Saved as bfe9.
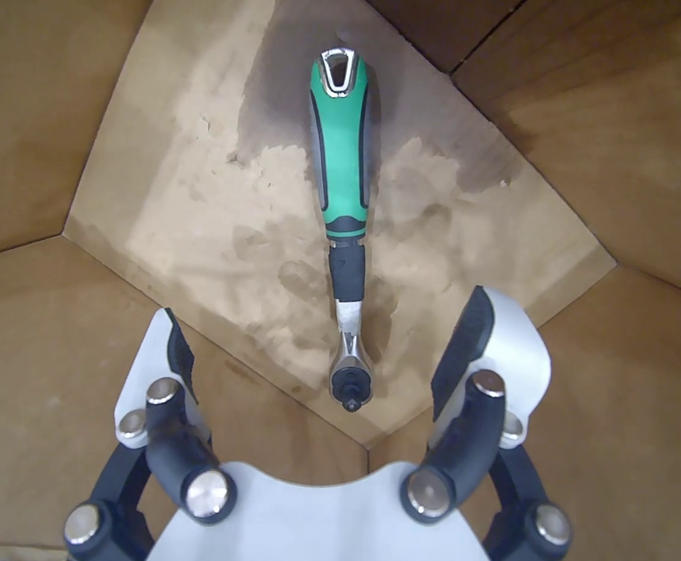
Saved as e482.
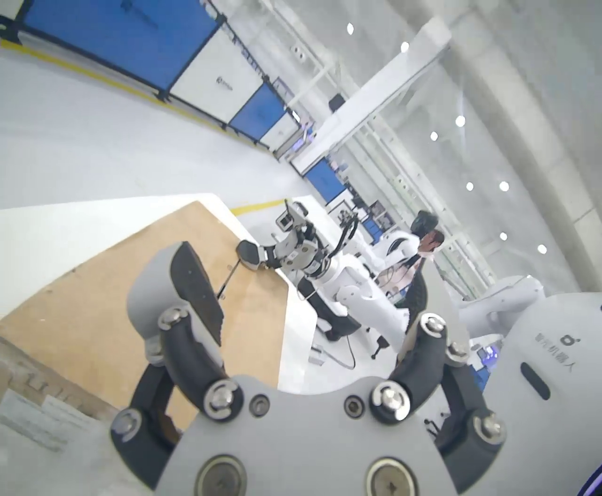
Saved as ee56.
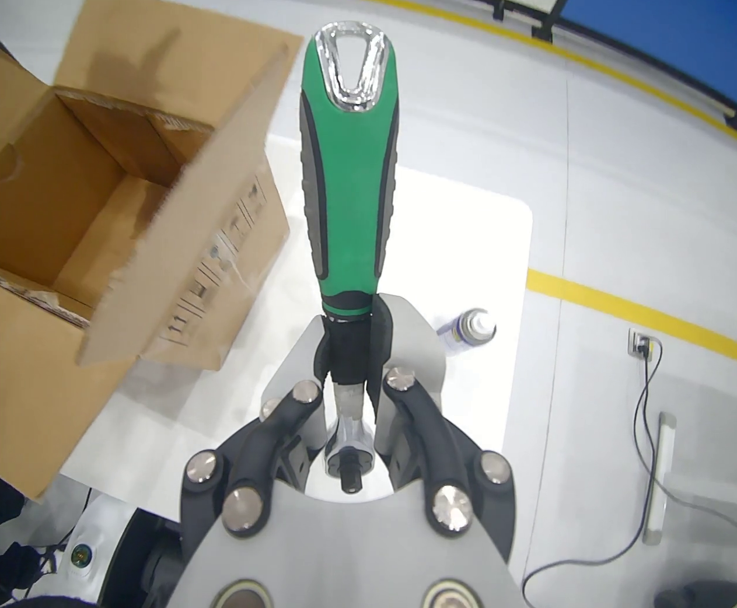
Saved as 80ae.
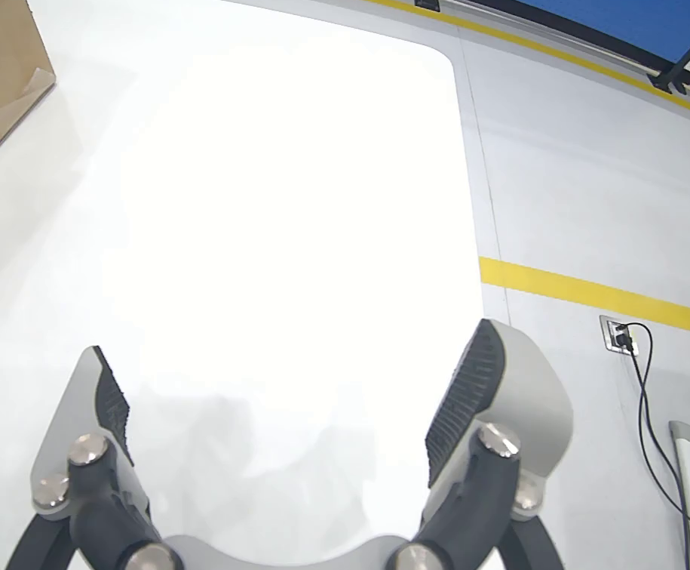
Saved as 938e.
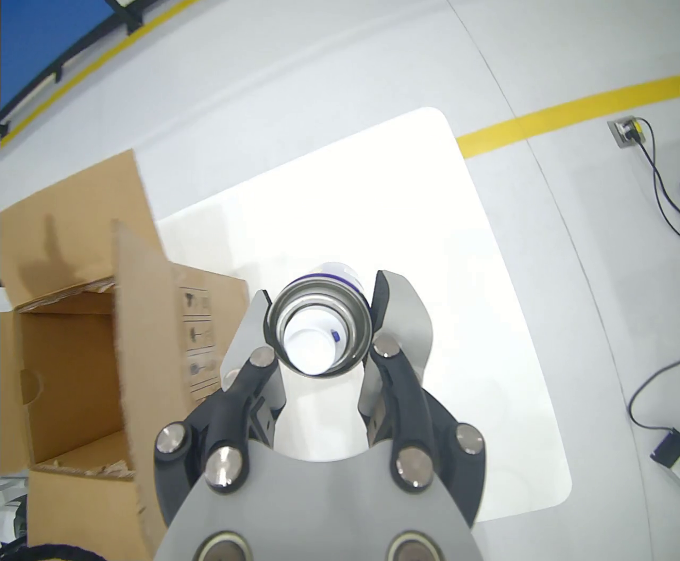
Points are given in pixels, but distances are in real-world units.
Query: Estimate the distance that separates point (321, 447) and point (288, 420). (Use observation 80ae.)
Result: Roughly 23 millimeters in a straight line.
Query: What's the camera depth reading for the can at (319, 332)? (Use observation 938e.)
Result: Depth: 88 millimeters.
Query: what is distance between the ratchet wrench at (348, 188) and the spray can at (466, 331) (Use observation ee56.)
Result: My estimate is 268 millimeters.
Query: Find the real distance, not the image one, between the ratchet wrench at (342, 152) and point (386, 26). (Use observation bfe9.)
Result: Best guess: 67 millimeters.
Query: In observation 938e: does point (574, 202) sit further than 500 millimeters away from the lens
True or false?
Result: true
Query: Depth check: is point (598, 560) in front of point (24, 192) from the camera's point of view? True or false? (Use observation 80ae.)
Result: false
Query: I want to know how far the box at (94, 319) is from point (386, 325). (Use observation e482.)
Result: It comes to 475 millimeters.
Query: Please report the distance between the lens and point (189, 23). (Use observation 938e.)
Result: Depth: 1334 millimeters.
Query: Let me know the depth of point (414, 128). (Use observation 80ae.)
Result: 343 millimeters from the camera.
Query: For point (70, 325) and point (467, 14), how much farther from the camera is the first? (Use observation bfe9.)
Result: Approximately 63 millimeters.
